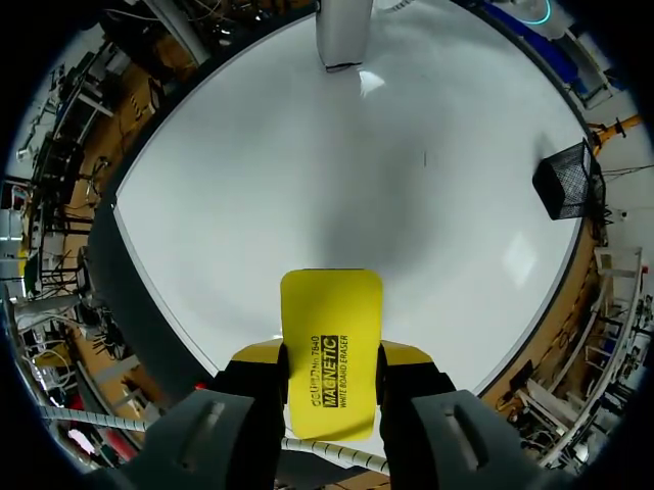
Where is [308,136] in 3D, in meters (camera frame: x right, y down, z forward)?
(-0.025, -0.116, 0.197)

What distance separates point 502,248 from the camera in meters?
0.188

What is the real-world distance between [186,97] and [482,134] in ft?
1.362

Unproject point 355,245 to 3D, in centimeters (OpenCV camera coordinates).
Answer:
(2.1, -0.4, 19.5)

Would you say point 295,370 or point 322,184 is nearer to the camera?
point 295,370

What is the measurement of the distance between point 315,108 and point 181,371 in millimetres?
372

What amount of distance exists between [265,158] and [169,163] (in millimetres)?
147

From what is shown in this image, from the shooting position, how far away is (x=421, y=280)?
7.57 inches

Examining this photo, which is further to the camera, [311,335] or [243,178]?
[243,178]

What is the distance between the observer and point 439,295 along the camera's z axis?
191mm

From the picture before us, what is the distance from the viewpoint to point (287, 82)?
199mm

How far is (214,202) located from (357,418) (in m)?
0.227

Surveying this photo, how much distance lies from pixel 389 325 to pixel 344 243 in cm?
9.0

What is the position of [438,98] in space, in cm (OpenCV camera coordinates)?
(13.0, -18.5, 19.1)

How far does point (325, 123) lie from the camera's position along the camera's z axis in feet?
0.645

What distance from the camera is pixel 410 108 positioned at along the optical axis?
0.632 ft

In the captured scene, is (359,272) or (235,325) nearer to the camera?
(359,272)

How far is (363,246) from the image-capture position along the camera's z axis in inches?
7.67

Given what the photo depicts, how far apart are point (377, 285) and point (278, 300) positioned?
0.423ft

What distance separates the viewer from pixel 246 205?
7.86 inches

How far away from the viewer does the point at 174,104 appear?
207 millimetres
